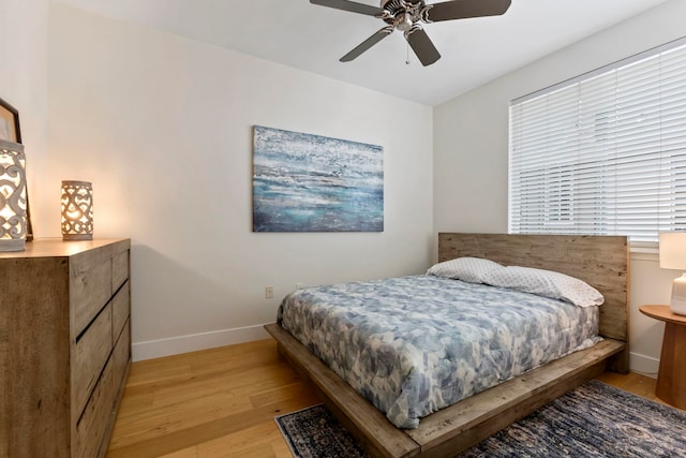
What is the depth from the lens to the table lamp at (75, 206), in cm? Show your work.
Edges: (77, 180), (77, 240)
Actual span across the view ~ 39.3 cm
Apparent span = 240 - 180 = 60 px
Focal length ~ 300 px
Distance from the camera = focal length * actual span / apparent span = 300 * 39.3 / 60 = 196.5 cm
